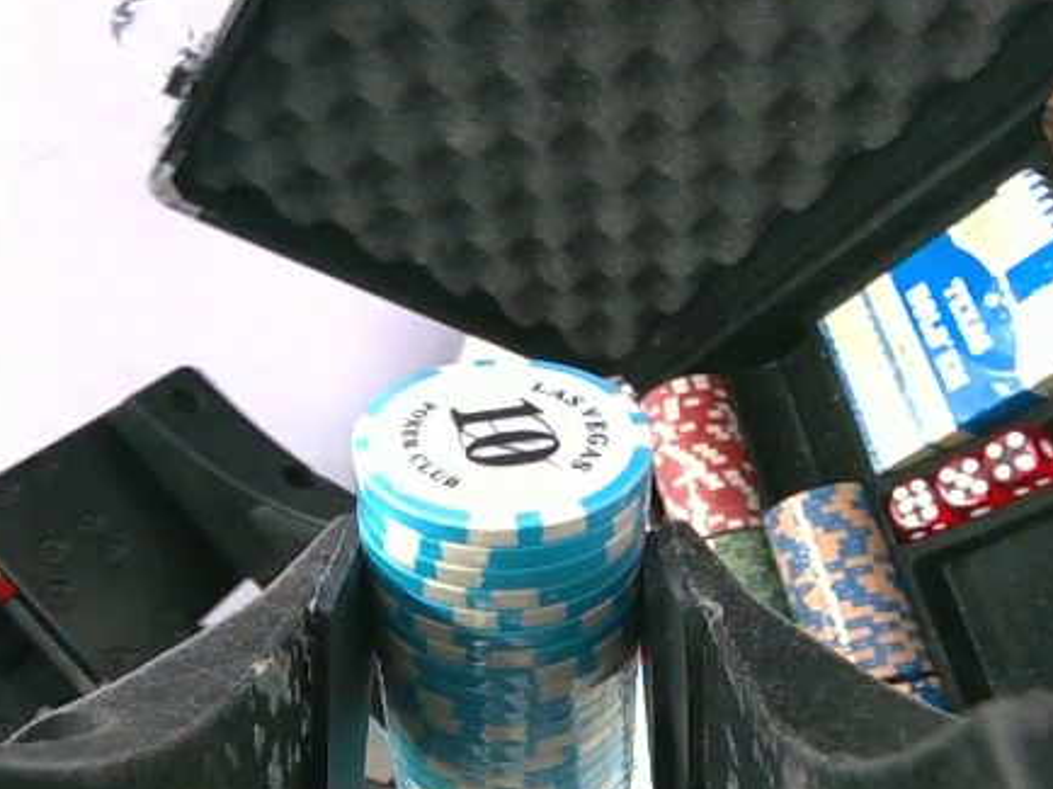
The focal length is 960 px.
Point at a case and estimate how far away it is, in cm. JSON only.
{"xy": [607, 98], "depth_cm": 31.2}
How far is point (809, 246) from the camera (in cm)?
35.1
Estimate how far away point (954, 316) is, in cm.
31.4
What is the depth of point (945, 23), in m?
0.296
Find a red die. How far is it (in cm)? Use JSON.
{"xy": [915, 511], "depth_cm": 31.4}
